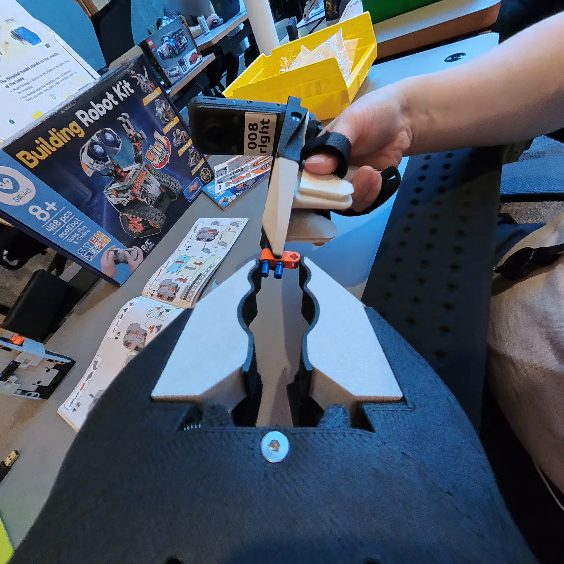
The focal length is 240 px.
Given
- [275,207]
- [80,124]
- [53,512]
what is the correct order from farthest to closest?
[80,124] > [275,207] > [53,512]

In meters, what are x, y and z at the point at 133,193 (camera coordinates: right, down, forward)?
(-0.262, -0.157, 0.417)

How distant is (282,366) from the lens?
0.245 metres

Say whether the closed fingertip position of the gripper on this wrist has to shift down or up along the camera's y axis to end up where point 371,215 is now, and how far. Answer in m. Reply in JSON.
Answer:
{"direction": "up", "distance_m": 0.075}

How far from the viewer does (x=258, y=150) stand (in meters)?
0.241

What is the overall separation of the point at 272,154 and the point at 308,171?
0.095 metres

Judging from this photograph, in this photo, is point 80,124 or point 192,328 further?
point 80,124

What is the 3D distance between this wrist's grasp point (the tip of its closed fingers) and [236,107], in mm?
156

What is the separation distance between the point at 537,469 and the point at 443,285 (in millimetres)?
178

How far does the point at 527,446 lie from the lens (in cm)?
20.2

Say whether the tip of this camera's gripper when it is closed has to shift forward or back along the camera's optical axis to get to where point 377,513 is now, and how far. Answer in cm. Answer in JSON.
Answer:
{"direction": "back", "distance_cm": 11.1}

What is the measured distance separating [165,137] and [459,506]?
562 mm

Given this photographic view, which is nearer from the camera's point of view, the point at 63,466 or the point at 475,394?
the point at 63,466

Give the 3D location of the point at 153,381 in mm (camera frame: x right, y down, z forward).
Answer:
(-37, 28, 68)

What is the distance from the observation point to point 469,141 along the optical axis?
0.799 feet

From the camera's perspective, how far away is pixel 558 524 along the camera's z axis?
190mm

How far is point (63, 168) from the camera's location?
335 mm

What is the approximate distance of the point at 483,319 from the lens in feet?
0.619

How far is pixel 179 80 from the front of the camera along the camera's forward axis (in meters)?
1.718

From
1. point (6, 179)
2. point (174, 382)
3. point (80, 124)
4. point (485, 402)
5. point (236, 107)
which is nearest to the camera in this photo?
point (174, 382)

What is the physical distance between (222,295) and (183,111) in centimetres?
227.9

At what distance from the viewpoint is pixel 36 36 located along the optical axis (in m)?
0.406

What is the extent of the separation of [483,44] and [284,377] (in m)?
0.705

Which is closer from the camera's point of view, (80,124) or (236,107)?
(236,107)

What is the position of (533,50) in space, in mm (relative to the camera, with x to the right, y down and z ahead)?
(223, -205, 210)

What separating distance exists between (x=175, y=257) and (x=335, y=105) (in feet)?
1.434

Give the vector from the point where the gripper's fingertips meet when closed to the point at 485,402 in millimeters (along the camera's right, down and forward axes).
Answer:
(209, 138, 90)
